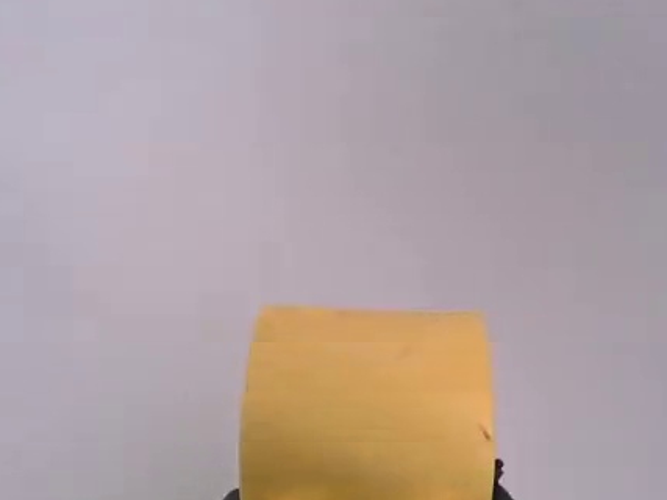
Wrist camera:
| more distant of the spot at x=405, y=96 / the curved yellow block near x=364, y=416 | The spot at x=405, y=96 |
| the spot at x=492, y=492 vs the spot at x=452, y=278 closest | The spot at x=492, y=492 |
| the spot at x=14, y=213 or the spot at x=306, y=322 in front | The spot at x=306, y=322 |
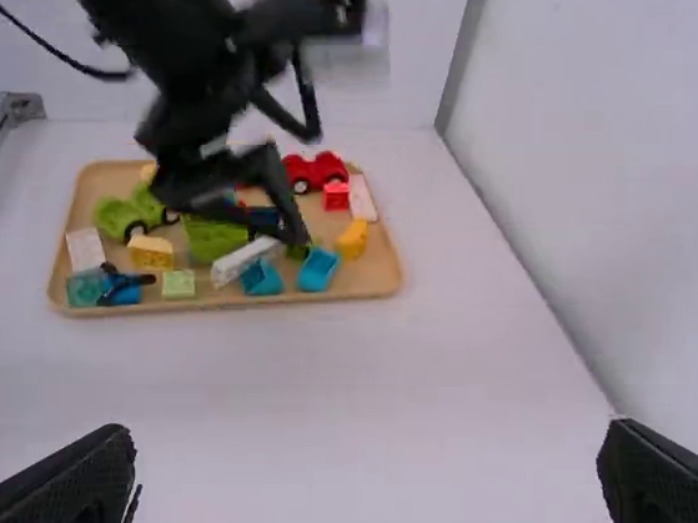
| more distant of the spot at x=252, y=375 / the wooden tray near x=340, y=293 | The wooden tray near x=340, y=293 |
| the spot at x=282, y=400 vs the spot at x=282, y=216 closest | The spot at x=282, y=216 |
| the spot at x=629, y=189 or the spot at x=398, y=486 in front | The spot at x=398, y=486 |
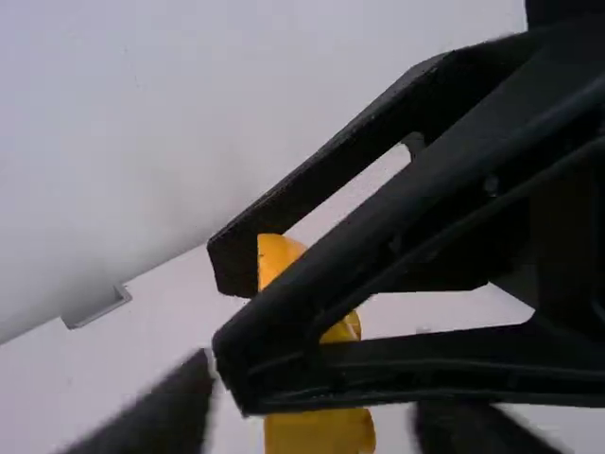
| more distant of the spot at x=493, y=70 / the spot at x=235, y=119 | The spot at x=235, y=119 |
| the spot at x=342, y=359 vs the spot at x=344, y=180 closest | The spot at x=342, y=359 |
| the spot at x=353, y=92 or the yellow block near x=320, y=432 in front | The yellow block near x=320, y=432 |
